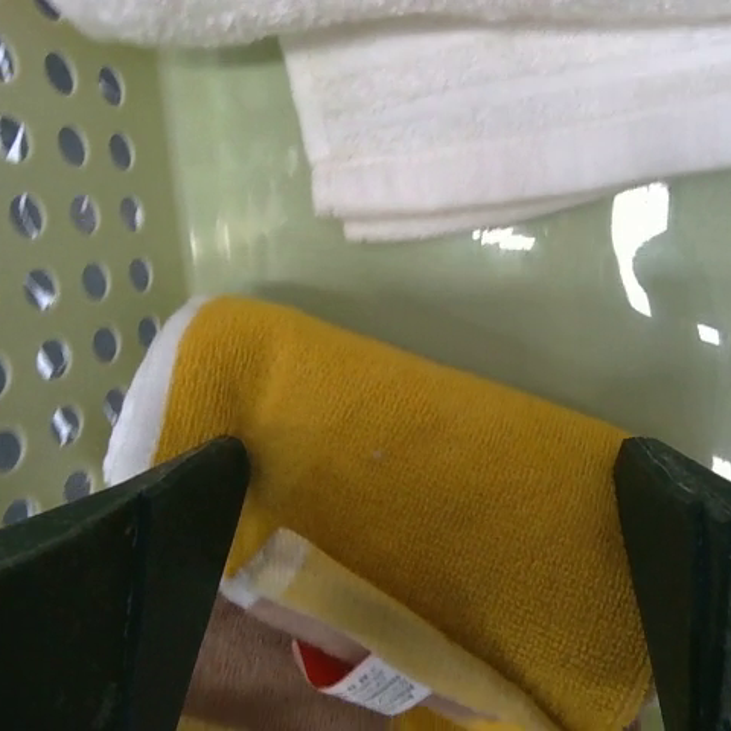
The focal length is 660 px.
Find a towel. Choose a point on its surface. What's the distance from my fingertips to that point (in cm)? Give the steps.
Where the fingertips would meet: pixel (428, 448), depth ≈ 14.9 cm
Towel: pixel (434, 478), depth ≈ 14.0 cm
Ahead = object depth - fingertip depth = 14.0 - 14.9 = -0.9 cm
Right of the fingertips ≈ 0.2 cm
Down from the fingertips ≈ 0.5 cm
Straight-line distance = sqrt(ahead^2 + right^2 + down^2) = sqrt((-0.9)^2 + 0.2^2 + 0.5^2) = 1.0 cm
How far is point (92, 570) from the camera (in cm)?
8.4
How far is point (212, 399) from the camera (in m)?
0.137
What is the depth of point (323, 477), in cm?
14.0
